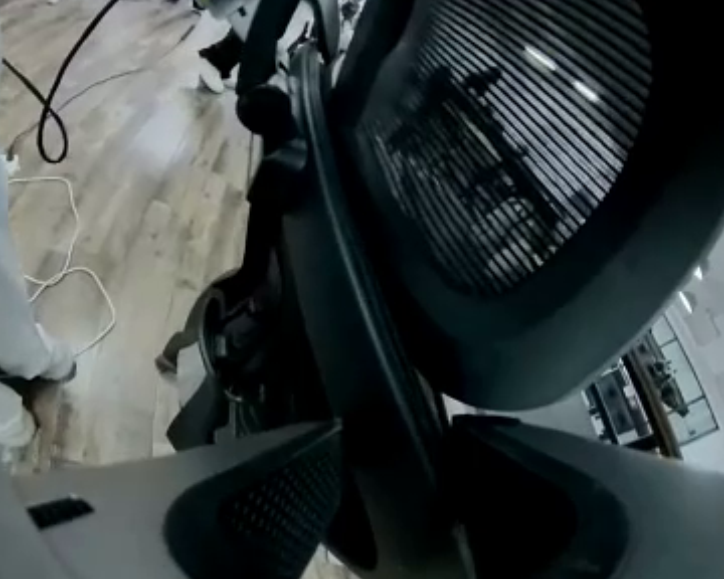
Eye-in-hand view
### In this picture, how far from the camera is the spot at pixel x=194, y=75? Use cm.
169.9 centimeters

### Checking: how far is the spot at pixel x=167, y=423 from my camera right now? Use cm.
81.9 centimeters

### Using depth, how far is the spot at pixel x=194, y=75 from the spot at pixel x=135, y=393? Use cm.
204.3 centimeters

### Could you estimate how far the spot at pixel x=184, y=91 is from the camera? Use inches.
61.8 inches

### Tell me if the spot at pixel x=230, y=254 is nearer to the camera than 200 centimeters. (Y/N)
Y

